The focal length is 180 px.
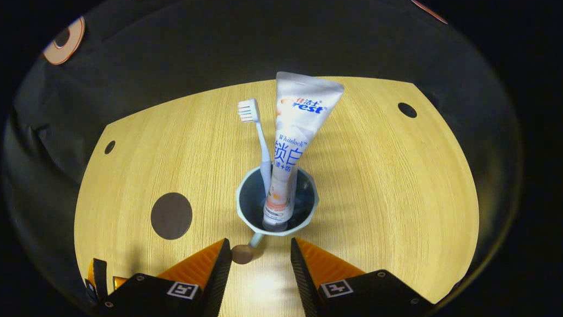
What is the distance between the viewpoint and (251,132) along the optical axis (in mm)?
321

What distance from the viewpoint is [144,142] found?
0.329m

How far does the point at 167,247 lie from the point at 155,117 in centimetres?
38.1

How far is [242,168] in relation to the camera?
279mm

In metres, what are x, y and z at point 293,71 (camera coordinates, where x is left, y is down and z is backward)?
(-0.036, -0.239, -0.376)

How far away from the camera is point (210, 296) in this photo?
0.061 meters

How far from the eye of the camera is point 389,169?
262 millimetres

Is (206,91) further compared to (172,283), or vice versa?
(206,91)

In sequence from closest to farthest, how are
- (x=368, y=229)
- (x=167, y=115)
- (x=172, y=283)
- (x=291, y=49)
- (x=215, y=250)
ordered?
(x=172, y=283)
(x=215, y=250)
(x=368, y=229)
(x=291, y=49)
(x=167, y=115)

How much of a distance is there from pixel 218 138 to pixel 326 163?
0.662 ft

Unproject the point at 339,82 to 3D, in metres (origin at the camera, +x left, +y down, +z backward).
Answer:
(-0.152, -0.216, -0.389)

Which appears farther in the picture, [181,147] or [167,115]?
[167,115]

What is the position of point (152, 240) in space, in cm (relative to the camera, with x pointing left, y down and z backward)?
(21.5, 16.0, -20.6)

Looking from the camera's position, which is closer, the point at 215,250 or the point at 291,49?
the point at 215,250

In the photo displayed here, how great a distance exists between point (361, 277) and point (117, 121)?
727 millimetres

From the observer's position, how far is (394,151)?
28.1 cm

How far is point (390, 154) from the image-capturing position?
0.279 m

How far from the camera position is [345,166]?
27.1 centimetres

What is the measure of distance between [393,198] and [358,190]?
67 millimetres

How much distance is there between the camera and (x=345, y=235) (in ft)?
0.696

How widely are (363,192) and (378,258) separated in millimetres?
118

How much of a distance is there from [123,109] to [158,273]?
1.683 ft

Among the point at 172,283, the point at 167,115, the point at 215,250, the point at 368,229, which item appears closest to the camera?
the point at 172,283
